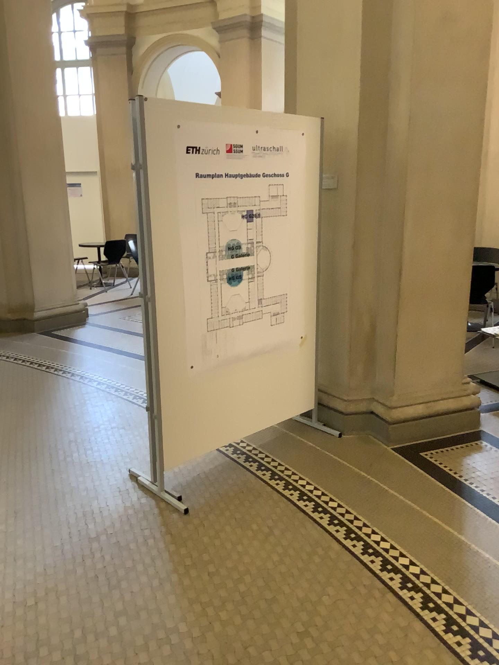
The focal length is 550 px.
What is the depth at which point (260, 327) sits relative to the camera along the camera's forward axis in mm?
3174

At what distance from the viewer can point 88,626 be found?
201 cm

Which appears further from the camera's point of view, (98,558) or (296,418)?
(296,418)

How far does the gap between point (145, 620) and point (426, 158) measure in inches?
107

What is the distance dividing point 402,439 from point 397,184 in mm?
1548

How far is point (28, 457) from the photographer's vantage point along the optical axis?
3326mm

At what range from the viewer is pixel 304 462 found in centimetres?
318

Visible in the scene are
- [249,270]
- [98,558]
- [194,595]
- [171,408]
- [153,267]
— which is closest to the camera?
[194,595]

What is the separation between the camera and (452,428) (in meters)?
3.53

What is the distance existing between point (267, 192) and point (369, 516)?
5.78 feet

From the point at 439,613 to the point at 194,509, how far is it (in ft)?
3.95

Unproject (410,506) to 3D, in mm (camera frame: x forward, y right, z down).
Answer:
(2730, 792, 871)

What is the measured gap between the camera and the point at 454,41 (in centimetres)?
304

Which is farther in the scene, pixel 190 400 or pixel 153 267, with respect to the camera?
pixel 190 400

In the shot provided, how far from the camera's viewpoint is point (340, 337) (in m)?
3.58

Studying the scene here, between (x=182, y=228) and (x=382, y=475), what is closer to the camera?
(x=182, y=228)

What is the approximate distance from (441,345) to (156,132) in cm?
218

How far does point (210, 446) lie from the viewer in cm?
311

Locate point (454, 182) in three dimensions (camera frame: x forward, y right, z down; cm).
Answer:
(328, 121, -88)

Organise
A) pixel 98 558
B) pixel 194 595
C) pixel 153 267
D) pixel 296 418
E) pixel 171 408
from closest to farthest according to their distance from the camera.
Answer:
pixel 194 595
pixel 98 558
pixel 153 267
pixel 171 408
pixel 296 418

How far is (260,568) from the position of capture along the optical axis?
231cm

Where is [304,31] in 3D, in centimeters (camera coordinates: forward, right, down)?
(339, 33, -184)

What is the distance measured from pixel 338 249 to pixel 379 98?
896 mm
